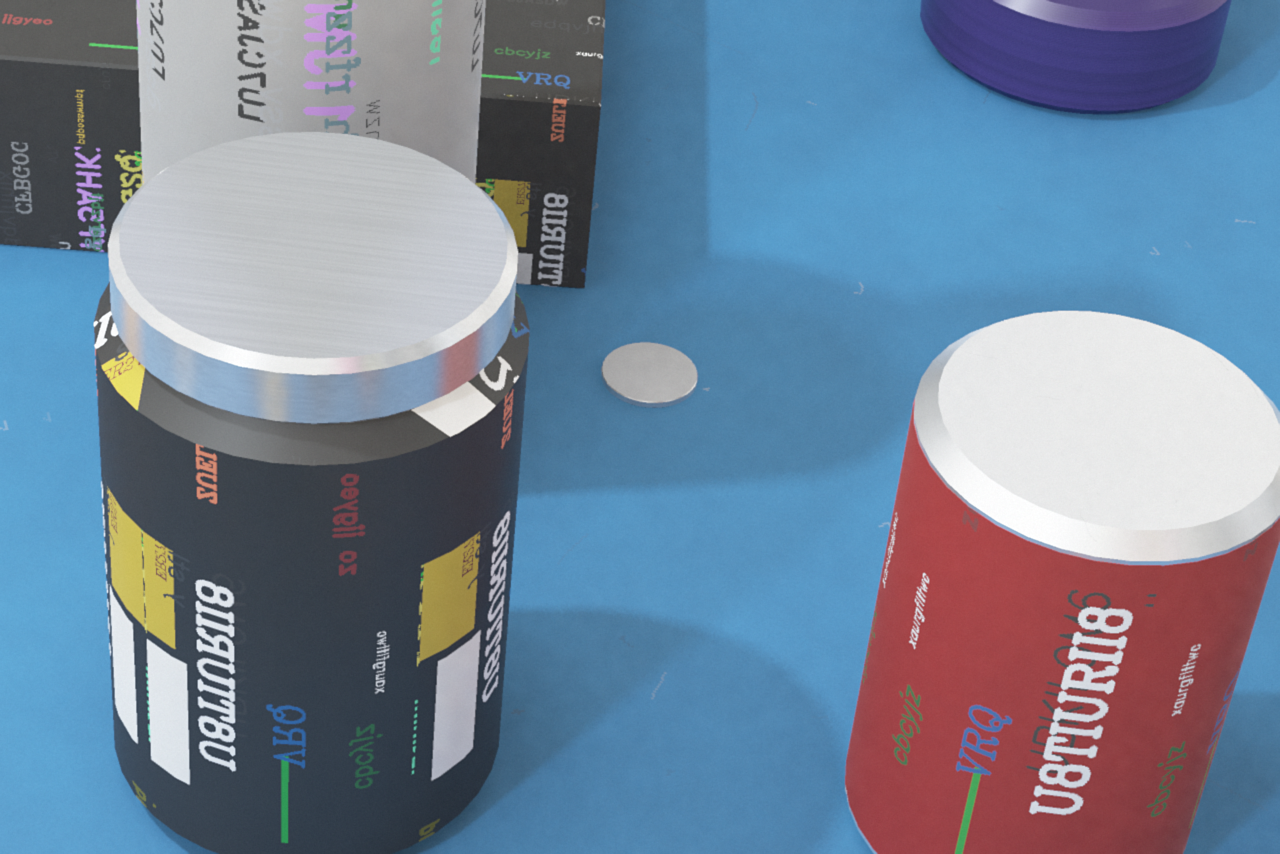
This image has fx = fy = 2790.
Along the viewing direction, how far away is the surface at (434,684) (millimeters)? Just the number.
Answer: 546
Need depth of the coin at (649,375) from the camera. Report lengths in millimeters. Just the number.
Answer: 705
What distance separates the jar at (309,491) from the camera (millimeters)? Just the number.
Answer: 501
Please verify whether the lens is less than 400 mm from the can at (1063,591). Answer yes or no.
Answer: No.
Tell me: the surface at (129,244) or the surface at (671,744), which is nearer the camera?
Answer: surface at (129,244)
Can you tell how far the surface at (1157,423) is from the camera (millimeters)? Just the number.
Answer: 532
